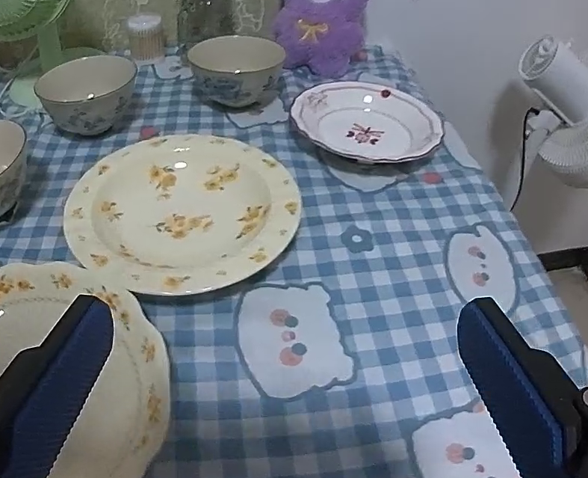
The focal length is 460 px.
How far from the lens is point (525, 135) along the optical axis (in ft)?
2.414

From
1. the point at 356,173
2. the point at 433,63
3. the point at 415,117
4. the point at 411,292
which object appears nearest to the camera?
the point at 411,292

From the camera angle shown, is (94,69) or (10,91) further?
(10,91)

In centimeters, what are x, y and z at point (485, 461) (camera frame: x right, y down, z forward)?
(12.6, 15.3, 26.5)

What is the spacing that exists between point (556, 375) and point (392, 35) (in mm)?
771

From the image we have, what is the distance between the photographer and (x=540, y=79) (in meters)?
0.641

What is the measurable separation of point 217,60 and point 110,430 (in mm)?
470

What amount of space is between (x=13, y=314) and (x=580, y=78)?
822 millimetres

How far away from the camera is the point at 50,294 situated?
31.6cm

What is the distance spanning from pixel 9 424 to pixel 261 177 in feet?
1.200

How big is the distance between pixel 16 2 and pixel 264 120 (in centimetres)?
34.3

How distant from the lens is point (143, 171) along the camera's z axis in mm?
429

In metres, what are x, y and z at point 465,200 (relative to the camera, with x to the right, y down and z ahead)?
(0.177, -0.036, 0.454)

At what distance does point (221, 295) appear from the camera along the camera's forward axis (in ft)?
1.174

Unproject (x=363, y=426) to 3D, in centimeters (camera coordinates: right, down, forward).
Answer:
(4.6, 12.5, 28.7)

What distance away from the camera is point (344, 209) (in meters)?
0.437

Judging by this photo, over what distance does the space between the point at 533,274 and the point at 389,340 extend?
0.526 feet

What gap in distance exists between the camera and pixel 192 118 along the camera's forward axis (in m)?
0.542

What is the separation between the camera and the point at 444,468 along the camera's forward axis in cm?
26.3

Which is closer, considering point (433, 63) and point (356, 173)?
point (356, 173)

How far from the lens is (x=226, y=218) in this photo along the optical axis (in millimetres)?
410

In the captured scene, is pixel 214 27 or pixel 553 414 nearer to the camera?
pixel 553 414

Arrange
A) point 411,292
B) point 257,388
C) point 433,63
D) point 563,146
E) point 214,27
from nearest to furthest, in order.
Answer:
1. point 257,388
2. point 411,292
3. point 214,27
4. point 563,146
5. point 433,63
